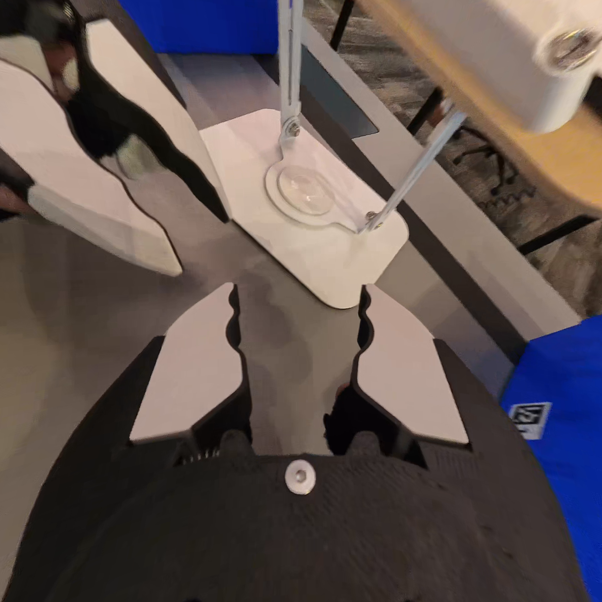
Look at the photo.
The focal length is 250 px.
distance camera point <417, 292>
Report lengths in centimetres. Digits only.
26.9
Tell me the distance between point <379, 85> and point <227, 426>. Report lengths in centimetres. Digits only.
288.8
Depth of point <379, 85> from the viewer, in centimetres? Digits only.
215.4
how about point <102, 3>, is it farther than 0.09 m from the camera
yes
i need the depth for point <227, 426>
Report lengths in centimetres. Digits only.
7.0
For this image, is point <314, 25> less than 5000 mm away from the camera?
yes
